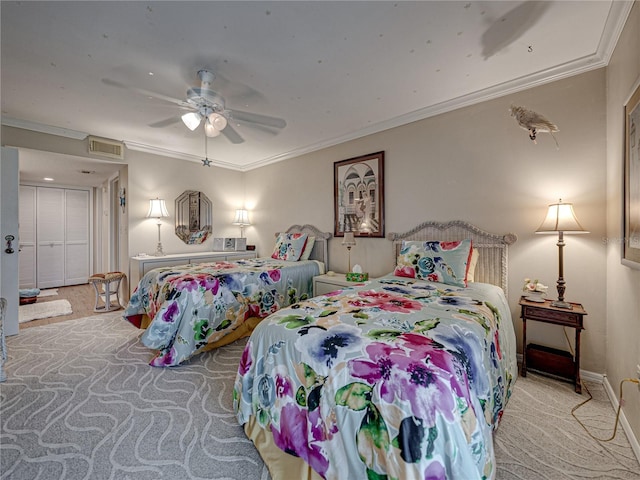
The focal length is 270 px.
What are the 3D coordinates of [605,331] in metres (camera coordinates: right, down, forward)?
(2.32, 0.74, 2.19)

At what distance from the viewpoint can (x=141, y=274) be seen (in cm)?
377

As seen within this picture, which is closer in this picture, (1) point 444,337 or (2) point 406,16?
(1) point 444,337

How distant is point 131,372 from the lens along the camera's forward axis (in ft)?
7.75

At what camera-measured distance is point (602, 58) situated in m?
2.14

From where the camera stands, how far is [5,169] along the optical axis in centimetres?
310

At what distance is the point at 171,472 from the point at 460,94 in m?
3.73

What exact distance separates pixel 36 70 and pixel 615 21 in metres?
4.46

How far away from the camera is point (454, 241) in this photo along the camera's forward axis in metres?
2.70

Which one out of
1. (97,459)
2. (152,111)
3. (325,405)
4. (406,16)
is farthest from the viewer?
(152,111)

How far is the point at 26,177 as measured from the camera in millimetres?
5242

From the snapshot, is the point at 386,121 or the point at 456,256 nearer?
the point at 456,256

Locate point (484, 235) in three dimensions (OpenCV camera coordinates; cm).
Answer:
(166, -5, 272)

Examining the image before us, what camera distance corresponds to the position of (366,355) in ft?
3.86

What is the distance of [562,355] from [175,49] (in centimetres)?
392

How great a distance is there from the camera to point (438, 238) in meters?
3.05

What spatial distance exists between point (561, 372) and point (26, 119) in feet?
20.5

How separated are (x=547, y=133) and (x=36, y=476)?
4232 millimetres

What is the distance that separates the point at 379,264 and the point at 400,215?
705 millimetres

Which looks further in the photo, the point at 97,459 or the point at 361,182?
the point at 361,182

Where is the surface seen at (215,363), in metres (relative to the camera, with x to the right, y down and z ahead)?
(-1.00, 1.18, 2.56)

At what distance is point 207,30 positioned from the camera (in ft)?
6.12

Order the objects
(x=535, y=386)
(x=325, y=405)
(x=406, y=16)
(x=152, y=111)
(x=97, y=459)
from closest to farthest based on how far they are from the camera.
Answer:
(x=325, y=405), (x=97, y=459), (x=406, y=16), (x=535, y=386), (x=152, y=111)
